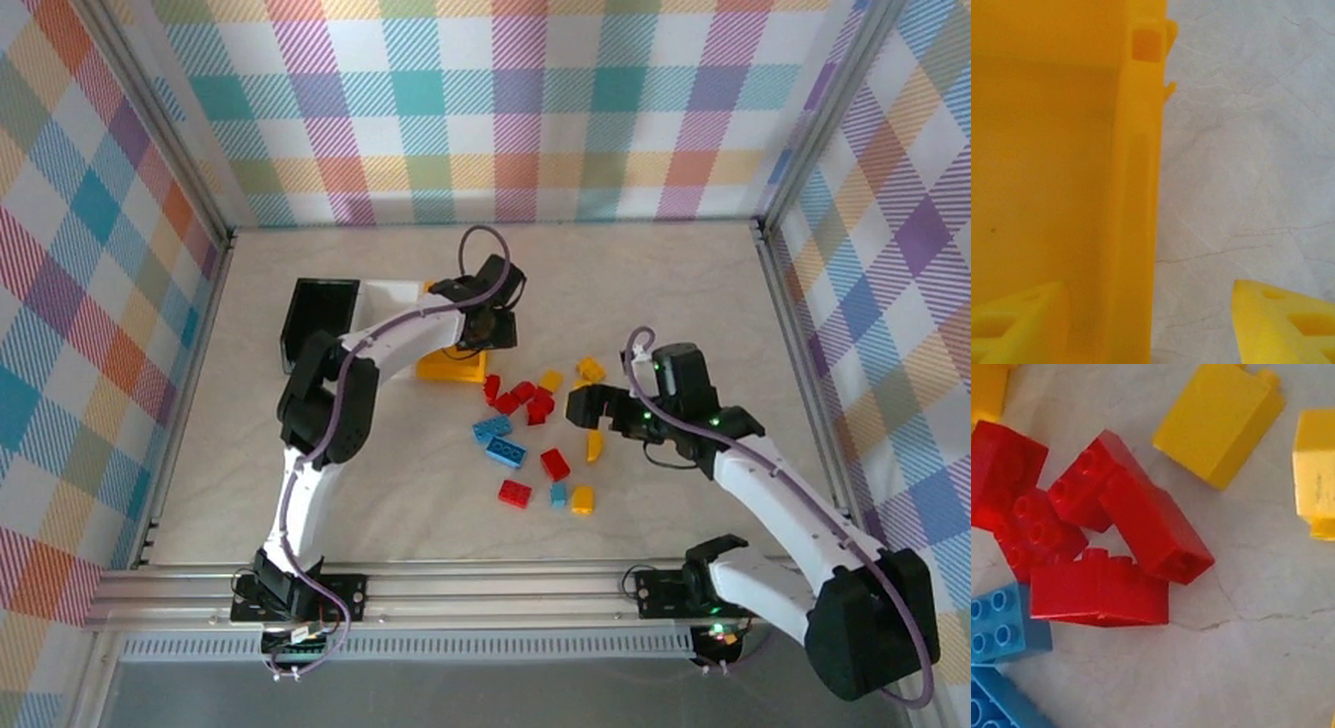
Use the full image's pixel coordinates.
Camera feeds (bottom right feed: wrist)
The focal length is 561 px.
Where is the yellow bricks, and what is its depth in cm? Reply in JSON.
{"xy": [1220, 414], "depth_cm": 20.1}
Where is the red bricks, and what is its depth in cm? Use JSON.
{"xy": [1099, 592], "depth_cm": 19.1}
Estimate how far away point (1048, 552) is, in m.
0.242
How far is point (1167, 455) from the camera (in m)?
0.231
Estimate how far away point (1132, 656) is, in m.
0.233
